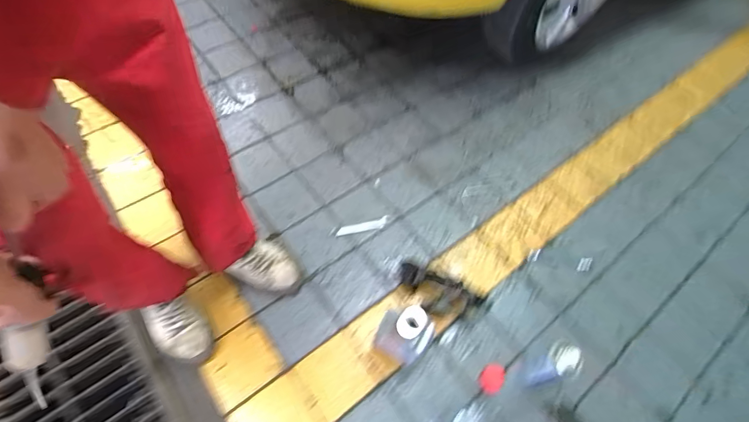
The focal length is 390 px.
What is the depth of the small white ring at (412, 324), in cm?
75.9
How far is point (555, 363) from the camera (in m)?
0.828
